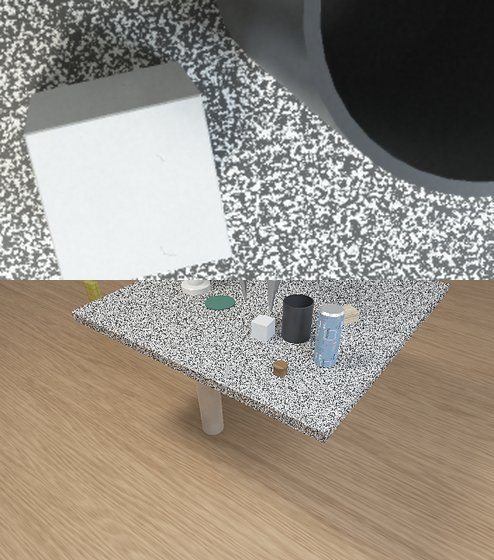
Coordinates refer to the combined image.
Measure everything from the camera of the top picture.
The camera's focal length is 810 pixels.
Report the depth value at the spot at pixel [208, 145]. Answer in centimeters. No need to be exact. Roughly 20 cm.
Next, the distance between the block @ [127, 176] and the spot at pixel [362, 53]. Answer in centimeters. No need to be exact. Roughly 9 cm.
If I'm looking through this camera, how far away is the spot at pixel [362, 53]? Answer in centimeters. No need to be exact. Roughly 25 cm.
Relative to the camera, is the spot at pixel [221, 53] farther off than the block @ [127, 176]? Yes.
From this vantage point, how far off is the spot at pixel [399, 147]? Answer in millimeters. Roughly 179 mm.
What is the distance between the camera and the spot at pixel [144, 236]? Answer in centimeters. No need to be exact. Roughly 21 cm.
